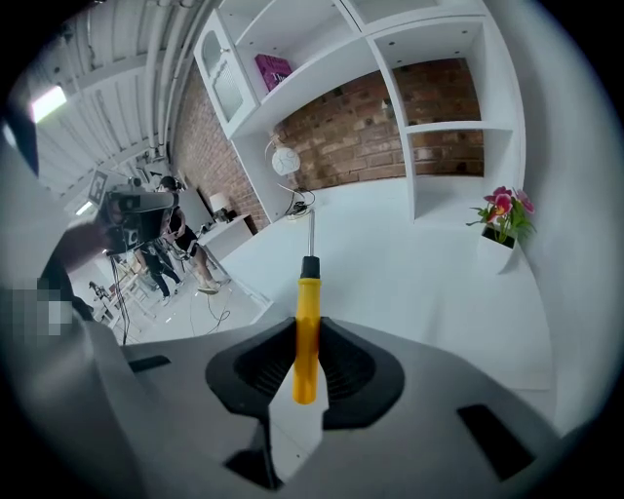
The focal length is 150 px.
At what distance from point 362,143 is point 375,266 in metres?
0.60

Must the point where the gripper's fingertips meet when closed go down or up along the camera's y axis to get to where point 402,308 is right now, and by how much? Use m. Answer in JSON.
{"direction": "down", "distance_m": 0.050}

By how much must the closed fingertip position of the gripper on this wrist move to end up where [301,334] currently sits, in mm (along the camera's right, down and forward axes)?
(0, 14, -5)

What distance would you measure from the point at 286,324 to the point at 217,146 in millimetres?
1829

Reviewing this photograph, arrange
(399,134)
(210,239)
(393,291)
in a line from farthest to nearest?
(210,239), (399,134), (393,291)

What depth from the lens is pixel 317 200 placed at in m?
0.84

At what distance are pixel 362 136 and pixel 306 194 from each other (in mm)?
442

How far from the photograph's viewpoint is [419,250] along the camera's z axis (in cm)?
29.5

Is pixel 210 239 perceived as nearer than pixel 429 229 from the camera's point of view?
No

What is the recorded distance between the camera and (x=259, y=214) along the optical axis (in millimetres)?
1526

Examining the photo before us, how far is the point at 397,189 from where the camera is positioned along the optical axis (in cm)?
53.8

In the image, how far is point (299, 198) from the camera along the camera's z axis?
2.819 ft

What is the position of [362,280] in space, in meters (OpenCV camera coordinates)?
(0.107, 0.070, 0.295)

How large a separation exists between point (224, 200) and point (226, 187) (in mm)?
199

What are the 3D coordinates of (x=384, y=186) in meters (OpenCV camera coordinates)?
(0.316, -0.260, 0.568)

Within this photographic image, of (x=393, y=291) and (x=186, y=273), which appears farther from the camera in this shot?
(x=186, y=273)

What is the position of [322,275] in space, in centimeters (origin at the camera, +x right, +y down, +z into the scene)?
(2.6, 6.9, 35.0)

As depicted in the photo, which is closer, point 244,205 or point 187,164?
point 244,205

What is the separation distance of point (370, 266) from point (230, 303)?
1.83 metres

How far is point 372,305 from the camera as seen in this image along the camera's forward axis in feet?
0.78

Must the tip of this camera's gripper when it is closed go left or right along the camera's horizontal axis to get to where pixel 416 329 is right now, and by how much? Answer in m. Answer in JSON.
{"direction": "right", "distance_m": 0.166}

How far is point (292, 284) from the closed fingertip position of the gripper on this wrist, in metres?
0.26

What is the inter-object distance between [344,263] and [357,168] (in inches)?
22.22

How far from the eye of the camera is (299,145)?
0.76 metres

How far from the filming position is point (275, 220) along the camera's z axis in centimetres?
87.0

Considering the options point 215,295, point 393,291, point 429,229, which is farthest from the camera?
point 215,295

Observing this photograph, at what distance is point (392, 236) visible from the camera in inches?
14.76
